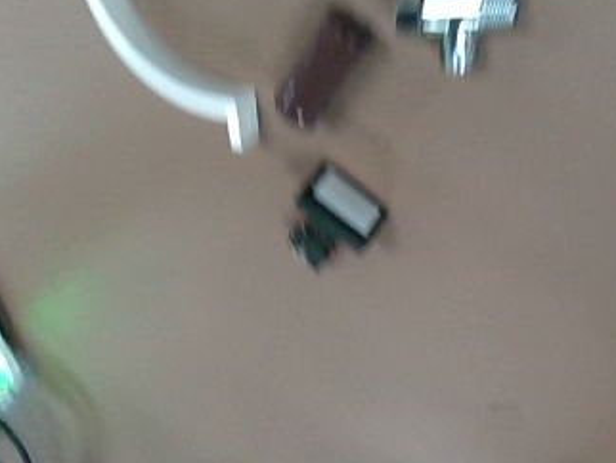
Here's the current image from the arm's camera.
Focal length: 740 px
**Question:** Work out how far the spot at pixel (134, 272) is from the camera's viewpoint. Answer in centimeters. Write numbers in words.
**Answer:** Fifty-six centimetres

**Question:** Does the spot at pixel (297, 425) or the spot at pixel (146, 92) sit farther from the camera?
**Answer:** The spot at pixel (297, 425)

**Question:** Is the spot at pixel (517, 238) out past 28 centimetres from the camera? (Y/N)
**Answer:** Y

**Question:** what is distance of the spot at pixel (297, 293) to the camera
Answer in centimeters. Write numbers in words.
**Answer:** Fifty-one centimetres

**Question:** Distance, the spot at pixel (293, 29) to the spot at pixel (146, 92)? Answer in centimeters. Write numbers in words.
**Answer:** Eleven centimetres

